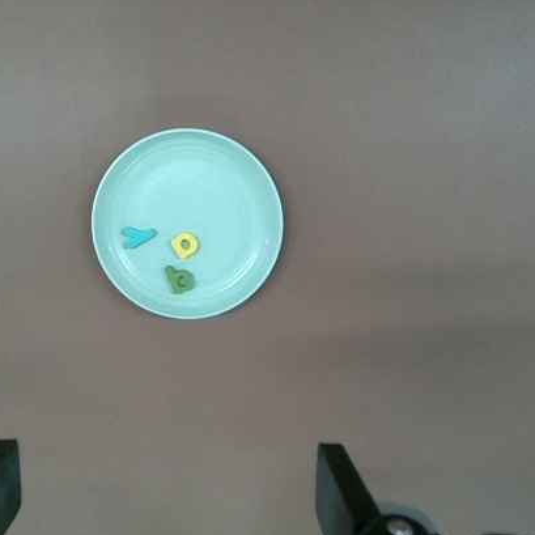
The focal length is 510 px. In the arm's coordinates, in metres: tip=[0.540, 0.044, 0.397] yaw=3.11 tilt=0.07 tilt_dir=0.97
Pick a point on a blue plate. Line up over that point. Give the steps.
Blue plate: pixel (181, 182)
Going straight down, the gripper lands at: (206, 261)
Offset right in the picture ≈ -0.025 m
Offset up in the picture ≈ 0.085 m
Picture right, in the arm's axes = (cos(yaw), sin(yaw)) = (cos(3.11), sin(3.11)) = (-1.000, 0.032)
Picture up, in the arm's axes = (-sin(yaw), cos(yaw)) = (-0.032, -1.000)
Move = offset right * picture right + offset up * picture up = -0.025 * (-1.000, 0.032) + 0.085 * (-0.032, -1.000) = (0.022, -0.086) m
New position = tip + move = (0.540, 0.044) + (0.022, -0.086) = (0.562, -0.042) m
Length of the move = sqrt(0.022^2 + (-0.086)^2) = 0.089 m
Lined up before the move (within 0.02 m)? 0.089 >= 0.02, so no
